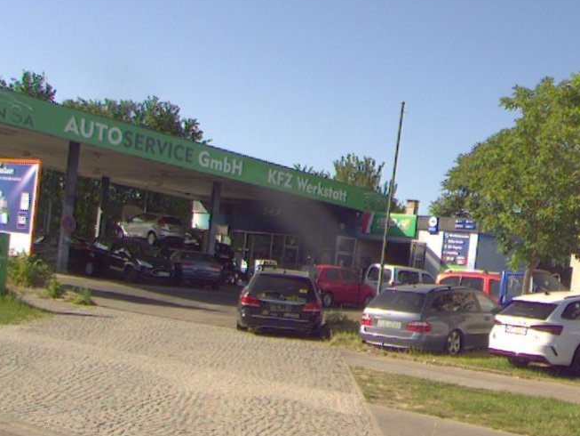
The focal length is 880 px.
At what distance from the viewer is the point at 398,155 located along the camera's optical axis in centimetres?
2329

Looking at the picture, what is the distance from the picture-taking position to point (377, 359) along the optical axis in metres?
17.0

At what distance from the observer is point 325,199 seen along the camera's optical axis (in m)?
42.2

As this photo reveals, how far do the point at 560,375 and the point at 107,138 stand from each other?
22.5 metres

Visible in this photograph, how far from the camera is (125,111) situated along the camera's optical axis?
69807 mm

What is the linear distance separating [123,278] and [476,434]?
2614 centimetres

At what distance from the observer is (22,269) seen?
87.8ft

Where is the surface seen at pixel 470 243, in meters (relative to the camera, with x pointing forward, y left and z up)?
(39.42, -8.08, -1.01)

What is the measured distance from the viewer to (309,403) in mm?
11074

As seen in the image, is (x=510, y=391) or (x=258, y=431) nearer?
(x=258, y=431)

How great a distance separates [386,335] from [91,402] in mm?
8068

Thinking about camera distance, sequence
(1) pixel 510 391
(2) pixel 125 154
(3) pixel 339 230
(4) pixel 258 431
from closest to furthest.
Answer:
1. (4) pixel 258 431
2. (1) pixel 510 391
3. (2) pixel 125 154
4. (3) pixel 339 230

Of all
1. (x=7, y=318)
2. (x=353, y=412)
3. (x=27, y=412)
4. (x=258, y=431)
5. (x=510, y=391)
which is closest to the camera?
(x=258, y=431)

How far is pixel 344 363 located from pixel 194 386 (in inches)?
173

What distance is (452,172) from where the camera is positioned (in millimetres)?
48998

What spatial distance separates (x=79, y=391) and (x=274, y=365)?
391cm

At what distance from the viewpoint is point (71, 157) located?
35766 millimetres

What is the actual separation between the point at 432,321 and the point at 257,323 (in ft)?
13.1

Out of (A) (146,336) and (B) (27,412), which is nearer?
(B) (27,412)

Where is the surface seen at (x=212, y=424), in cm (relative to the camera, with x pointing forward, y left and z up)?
(941, 79, -207)

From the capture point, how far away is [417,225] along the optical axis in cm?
4162

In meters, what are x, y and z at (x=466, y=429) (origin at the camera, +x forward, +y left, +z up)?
(9.88, -2.01, -2.34)

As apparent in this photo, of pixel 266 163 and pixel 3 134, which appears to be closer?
pixel 3 134
